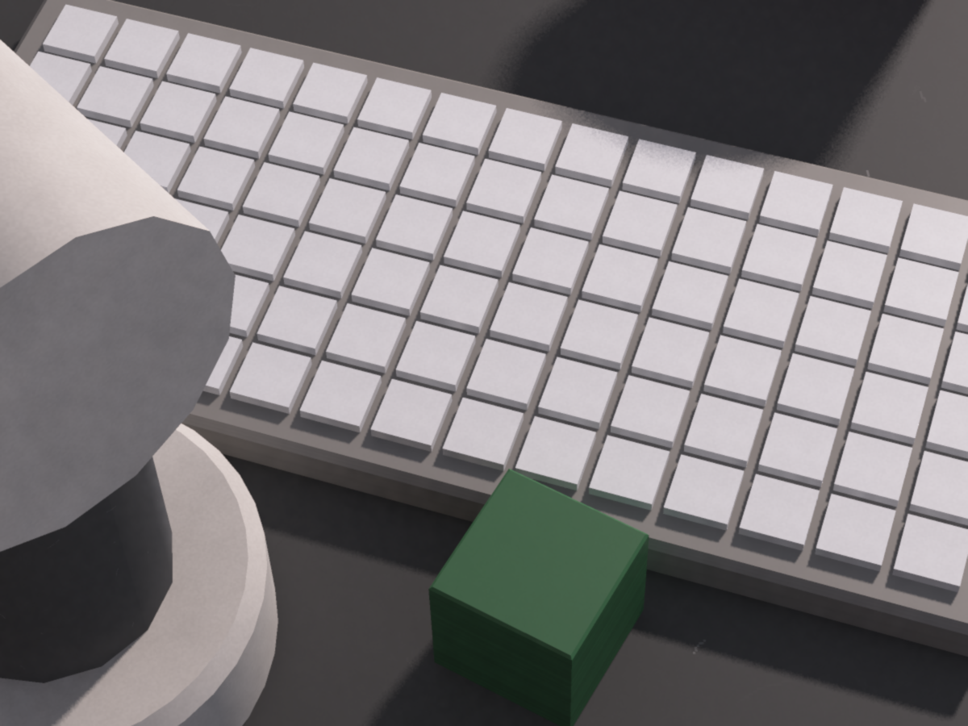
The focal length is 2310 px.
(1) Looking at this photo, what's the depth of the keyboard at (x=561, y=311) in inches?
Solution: 23.5 inches
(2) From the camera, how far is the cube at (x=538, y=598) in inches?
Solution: 20.7 inches
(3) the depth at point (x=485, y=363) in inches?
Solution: 23.2 inches
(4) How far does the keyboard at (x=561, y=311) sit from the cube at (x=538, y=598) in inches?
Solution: 3.9 inches
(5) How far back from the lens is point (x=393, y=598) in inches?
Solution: 22.4 inches
